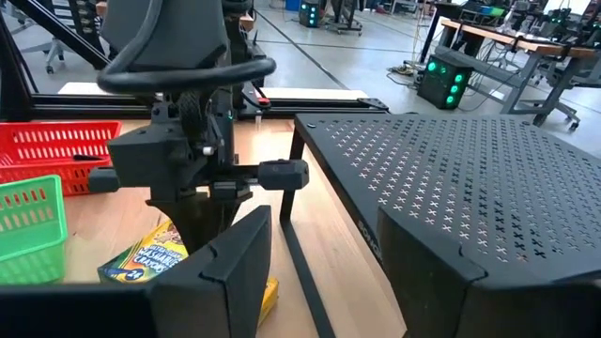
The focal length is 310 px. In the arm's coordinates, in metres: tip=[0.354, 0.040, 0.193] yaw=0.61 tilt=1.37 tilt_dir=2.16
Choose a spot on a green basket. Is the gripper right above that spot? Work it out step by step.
Green basket: pixel (32, 206)
Going straight down, the gripper lands at: (308, 310)
Offset right in the picture: about -0.288 m
Offset up in the picture: about 0.177 m
Picture right, in the arm's axes = (cos(yaw), sin(yaw)) = (cos(0.61), sin(0.61)) = (0.820, 0.573)
Picture up, in the arm's axes = (-sin(yaw), cos(yaw)) = (-0.573, 0.820)
Move = offset right * picture right + offset up * picture up = -0.288 * (0.820, 0.573) + 0.177 * (-0.573, 0.820) = (-0.338, -0.020) m
Target = tip + move = (0.354, 0.040) + (-0.338, -0.020) = (0.016, 0.020) m
Distance to move = sqrt((-0.338)^2 + (-0.020)^2) = 0.339 m
Lined up (within 0.02 m)? 0.339 >= 0.02, so no
